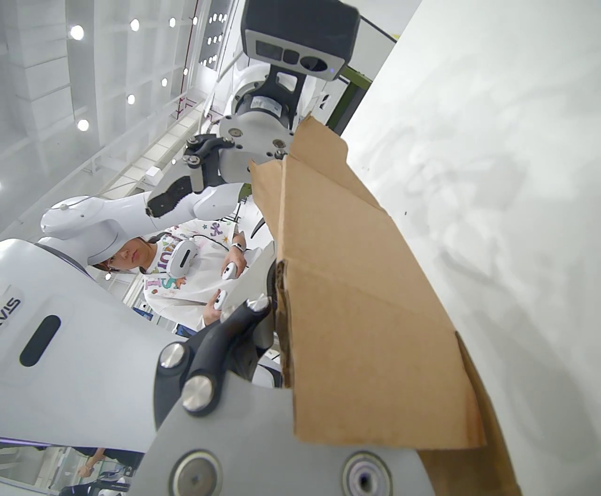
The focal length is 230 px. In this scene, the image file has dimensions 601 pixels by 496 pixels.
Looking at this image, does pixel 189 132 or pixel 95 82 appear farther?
pixel 189 132

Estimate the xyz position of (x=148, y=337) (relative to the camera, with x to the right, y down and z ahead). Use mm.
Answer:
(-271, 191, 398)

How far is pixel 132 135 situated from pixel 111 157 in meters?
0.695

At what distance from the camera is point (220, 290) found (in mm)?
868

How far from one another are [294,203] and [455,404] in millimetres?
88

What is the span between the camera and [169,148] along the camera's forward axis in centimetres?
547.7

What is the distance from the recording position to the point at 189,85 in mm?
5760

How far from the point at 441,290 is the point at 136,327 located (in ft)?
1.573

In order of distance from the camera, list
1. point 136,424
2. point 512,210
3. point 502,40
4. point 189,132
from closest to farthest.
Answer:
point 512,210
point 502,40
point 136,424
point 189,132

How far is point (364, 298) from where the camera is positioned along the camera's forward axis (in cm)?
7.1

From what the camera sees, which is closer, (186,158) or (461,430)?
(461,430)

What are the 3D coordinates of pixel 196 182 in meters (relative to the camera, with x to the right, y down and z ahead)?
(-0.080, -0.042, 0.181)

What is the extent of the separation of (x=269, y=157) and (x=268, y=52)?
7.1 cm

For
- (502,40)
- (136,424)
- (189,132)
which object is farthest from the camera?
(189,132)

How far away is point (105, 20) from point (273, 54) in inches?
218.48

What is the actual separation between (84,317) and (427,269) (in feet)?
1.580

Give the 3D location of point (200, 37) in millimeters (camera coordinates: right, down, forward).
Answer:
(-2264, -4720, 5097)

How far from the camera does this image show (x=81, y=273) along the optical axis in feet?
1.196

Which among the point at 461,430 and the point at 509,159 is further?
the point at 509,159

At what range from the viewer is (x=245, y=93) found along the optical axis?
21.8cm

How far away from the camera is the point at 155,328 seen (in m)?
0.430

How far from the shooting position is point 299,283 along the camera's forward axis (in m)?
0.061

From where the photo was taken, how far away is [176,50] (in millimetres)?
4996
